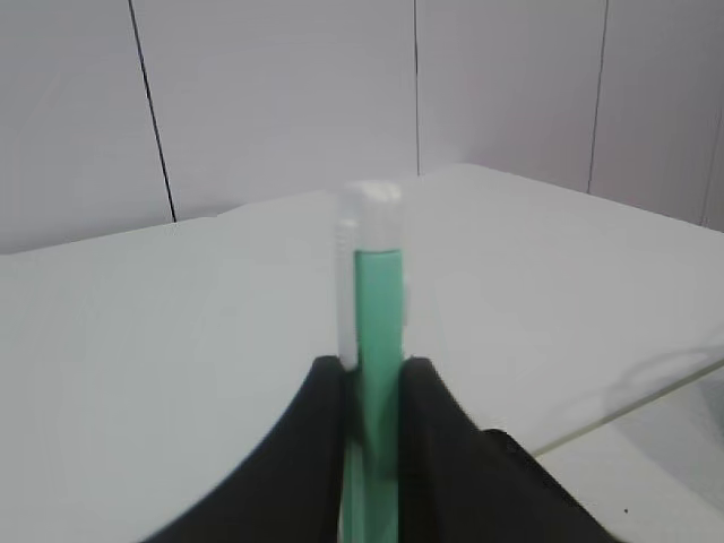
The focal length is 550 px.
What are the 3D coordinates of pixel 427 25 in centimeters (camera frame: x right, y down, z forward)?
(9.7, -34.7, 85.1)

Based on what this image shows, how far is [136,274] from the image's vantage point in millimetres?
590

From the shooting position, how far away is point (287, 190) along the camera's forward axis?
0.834m

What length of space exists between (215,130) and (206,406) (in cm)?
47.9

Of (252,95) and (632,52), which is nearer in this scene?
(252,95)

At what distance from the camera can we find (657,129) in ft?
3.807

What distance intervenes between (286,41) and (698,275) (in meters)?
0.571

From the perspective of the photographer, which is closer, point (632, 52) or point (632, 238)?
point (632, 238)

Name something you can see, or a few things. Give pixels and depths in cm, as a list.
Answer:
- slim green knife (377, 283): 11.3 cm

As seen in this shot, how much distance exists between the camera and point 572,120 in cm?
104.8

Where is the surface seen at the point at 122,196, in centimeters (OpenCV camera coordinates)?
(-31.4, -7.5, 73.0)

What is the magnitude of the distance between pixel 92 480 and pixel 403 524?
274 mm

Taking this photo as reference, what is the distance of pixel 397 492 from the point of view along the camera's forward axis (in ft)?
0.382

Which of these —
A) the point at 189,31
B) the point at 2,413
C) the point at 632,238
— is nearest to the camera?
the point at 2,413

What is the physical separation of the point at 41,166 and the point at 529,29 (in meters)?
0.766

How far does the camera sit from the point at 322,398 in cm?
9.8

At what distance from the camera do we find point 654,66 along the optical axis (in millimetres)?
1096

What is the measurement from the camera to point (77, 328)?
48.6 cm
